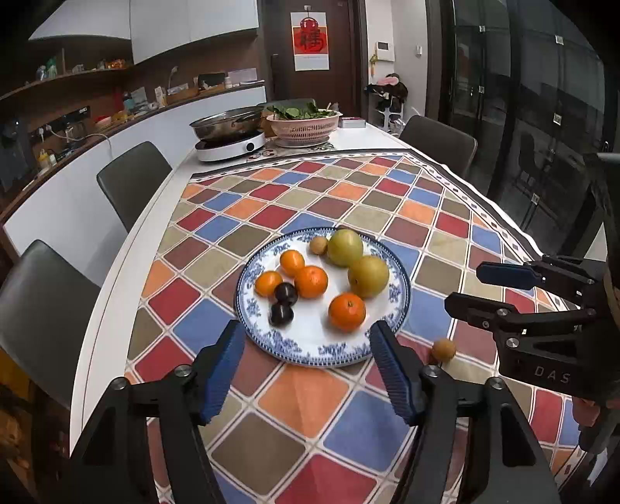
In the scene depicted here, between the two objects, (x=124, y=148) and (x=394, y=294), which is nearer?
(x=394, y=294)

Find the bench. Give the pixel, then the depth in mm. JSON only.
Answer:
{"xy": [116, 279], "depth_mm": 338}

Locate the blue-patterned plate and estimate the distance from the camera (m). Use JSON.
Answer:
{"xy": [302, 349], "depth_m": 0.233}

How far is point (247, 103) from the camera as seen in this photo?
1489 millimetres

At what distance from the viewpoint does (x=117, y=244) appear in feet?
3.00

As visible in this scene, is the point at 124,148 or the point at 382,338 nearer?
the point at 382,338

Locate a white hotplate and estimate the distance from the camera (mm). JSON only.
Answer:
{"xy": [229, 145], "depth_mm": 639}

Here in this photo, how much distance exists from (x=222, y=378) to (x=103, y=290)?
41.0 cm

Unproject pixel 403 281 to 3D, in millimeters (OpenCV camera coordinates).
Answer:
(122, 22, 283)

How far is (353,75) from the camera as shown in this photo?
1.78 meters

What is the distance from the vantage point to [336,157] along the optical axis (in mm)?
638

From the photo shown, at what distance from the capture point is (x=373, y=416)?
18.6 centimetres

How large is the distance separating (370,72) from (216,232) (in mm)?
2253

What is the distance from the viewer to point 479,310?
11.4 cm

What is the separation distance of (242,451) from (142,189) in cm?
87.3

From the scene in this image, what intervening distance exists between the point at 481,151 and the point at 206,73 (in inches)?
87.62

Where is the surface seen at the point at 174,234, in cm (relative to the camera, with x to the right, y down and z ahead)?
(-26.1, -5.8, 41.7)

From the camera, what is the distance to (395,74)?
1578 mm

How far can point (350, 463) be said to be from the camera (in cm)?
15.4

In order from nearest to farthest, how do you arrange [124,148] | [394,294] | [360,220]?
[394,294] → [360,220] → [124,148]
